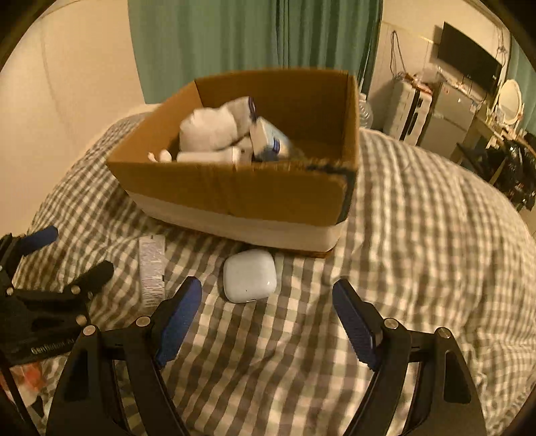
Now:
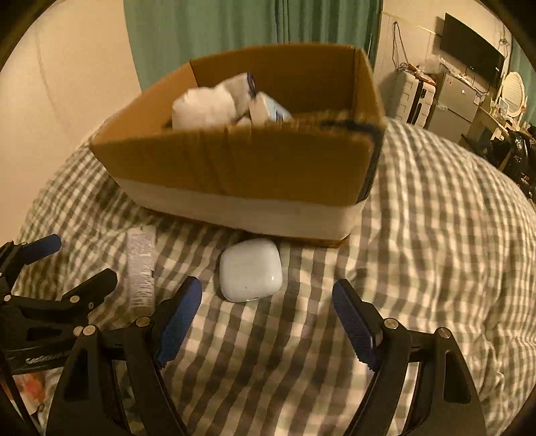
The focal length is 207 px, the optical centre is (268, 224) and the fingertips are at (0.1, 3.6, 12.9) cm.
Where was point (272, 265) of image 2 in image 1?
[268, 272]
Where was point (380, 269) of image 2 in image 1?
[361, 277]
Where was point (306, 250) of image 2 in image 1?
[297, 259]
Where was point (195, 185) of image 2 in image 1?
[202, 205]
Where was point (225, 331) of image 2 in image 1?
[228, 327]
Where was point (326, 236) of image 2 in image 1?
[313, 249]
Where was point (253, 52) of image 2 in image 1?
[254, 75]
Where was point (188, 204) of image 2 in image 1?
[195, 218]
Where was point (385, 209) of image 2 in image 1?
[368, 224]
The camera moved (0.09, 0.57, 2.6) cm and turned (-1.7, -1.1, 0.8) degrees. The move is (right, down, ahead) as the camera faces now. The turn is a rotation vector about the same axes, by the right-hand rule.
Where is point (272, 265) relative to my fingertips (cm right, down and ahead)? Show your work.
Match in image 1: (268, 272)
Lens distortion: small
With the camera's turn undone = (268, 272) rotated by (1.7, 1.1, -0.8) degrees = (273, 266)
Parallax in x = 273 - 272 = 1 px, too small to triangulate
Depth by eye ≈ 13.0 cm
Right of the camera = (x - centre x) × depth / focal length = (272 - 268) × 13.0 / 207 = 0.3 cm
Down from the camera = (y - centre y) × depth / focal length = (265 - 224) × 13.0 / 207 = 2.6 cm
From the fingertips = (right, down, depth) - fingertips = (0.3, 2.6, 13.0) - (0.1, 3.6, 12.9) = (0.2, -1.0, 0.1) cm
Would closing now pinch that exact spot? yes
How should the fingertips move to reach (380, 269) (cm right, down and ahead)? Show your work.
Match in image 1: (361, 277)
Lens distortion: too large to triangulate
Depth by eye ≈ 12.8 cm
Right of the camera ≈ 7.9 cm
Down from the camera ≈ 3.2 cm
From the fingertips = (right, down, depth) - fingertips = (7.9, 3.2, 12.8) - (0.1, 3.6, 12.9) = (7.8, -0.4, -0.1) cm
Would closing now pinch that exact spot? no
